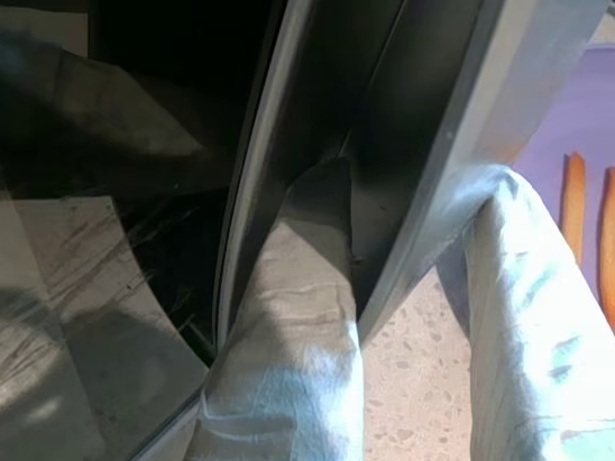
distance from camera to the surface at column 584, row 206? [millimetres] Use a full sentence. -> From the viewpoint of this photo, the surface at column 584, row 206 is 324 millimetres away.
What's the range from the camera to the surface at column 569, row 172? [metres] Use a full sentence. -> The distance between the lens and the surface at column 569, row 172 is 0.324 metres.
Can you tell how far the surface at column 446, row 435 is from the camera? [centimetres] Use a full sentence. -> The surface at column 446, row 435 appears at a camera distance of 26.7 centimetres.
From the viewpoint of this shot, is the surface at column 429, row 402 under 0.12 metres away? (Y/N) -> N
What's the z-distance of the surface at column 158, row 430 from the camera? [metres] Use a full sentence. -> In camera coordinates, the surface at column 158, row 430 has a depth of 0.253 metres.
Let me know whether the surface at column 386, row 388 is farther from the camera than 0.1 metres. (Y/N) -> Y
